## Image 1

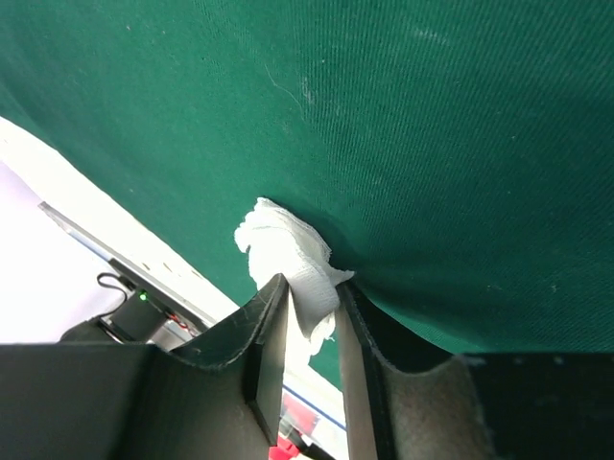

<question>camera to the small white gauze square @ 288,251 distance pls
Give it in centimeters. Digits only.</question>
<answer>13.2</answer>
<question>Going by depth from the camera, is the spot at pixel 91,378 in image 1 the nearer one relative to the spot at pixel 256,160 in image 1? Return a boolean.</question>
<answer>True</answer>
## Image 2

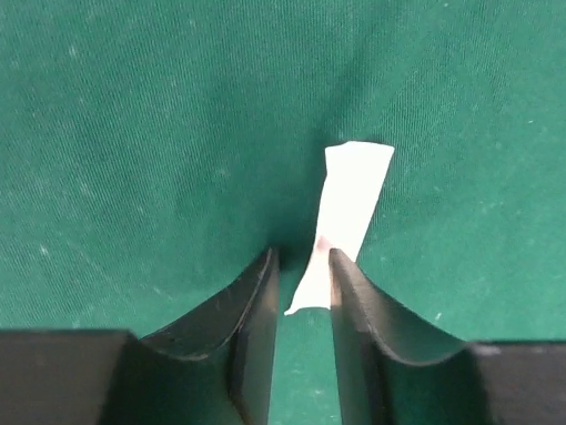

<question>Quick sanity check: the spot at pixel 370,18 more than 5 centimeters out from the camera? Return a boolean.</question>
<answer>True</answer>
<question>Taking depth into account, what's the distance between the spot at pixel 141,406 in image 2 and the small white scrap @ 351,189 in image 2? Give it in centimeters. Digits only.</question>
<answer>11.1</answer>
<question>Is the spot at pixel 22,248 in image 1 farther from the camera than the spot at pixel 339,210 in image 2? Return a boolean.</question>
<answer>True</answer>
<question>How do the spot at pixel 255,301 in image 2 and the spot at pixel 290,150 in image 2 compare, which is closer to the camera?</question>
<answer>spot at pixel 255,301 in image 2</answer>
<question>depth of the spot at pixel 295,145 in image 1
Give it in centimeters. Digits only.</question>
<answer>10.2</answer>
